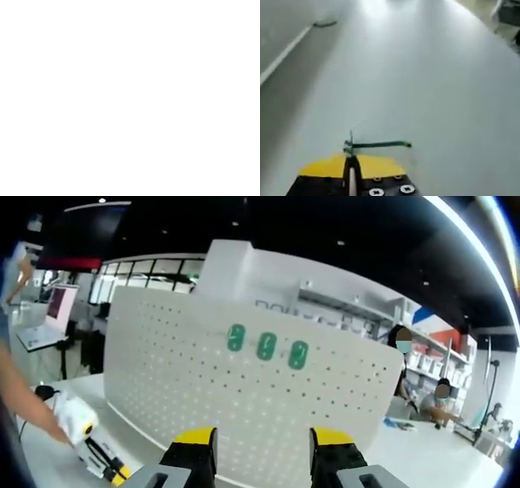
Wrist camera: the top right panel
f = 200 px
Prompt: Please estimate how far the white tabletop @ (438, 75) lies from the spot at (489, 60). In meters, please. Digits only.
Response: 0.089

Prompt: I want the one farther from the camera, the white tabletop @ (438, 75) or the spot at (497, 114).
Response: white tabletop @ (438, 75)

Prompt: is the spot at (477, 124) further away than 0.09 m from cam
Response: yes

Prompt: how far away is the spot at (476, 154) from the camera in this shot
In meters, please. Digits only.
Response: 0.149

